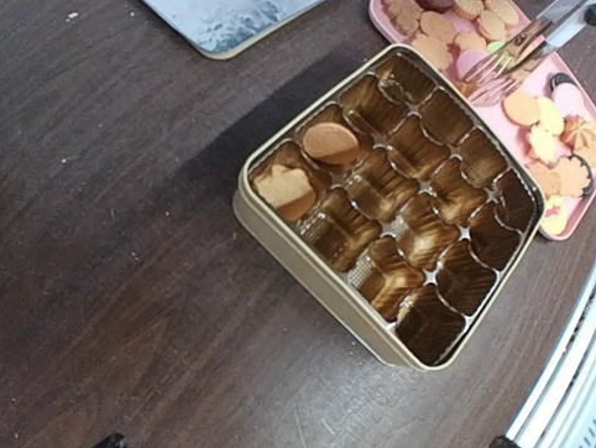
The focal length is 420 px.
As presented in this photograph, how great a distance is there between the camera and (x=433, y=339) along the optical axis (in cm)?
27.1

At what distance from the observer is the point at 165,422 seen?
24.7cm

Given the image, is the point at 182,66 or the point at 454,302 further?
the point at 182,66

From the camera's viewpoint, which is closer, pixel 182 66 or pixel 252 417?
pixel 252 417

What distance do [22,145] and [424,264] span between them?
12.27 inches

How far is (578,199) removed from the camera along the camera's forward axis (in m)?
0.377

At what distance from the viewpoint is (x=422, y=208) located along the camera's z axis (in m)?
0.285

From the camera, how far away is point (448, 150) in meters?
0.289

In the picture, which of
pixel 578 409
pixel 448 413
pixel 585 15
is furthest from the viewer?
pixel 578 409

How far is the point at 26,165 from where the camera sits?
0.264 m

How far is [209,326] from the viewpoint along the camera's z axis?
270 mm

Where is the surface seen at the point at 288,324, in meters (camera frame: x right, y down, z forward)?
(-0.007, 0.070, 0.283)

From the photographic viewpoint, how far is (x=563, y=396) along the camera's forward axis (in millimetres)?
325

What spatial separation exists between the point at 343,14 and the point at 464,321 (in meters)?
0.294

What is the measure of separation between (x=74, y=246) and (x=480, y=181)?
31.6cm

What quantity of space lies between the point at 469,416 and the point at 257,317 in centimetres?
19.4

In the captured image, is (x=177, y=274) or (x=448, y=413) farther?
(x=448, y=413)

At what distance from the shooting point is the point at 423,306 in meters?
0.287

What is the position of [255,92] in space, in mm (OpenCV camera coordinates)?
(-34, -105, 322)

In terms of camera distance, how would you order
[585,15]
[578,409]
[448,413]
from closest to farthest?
1. [585,15]
2. [448,413]
3. [578,409]

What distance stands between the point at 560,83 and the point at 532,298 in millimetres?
265

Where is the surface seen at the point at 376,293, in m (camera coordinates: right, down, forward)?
(0.057, 0.050, 0.295)

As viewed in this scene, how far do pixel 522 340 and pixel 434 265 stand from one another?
14.5 cm
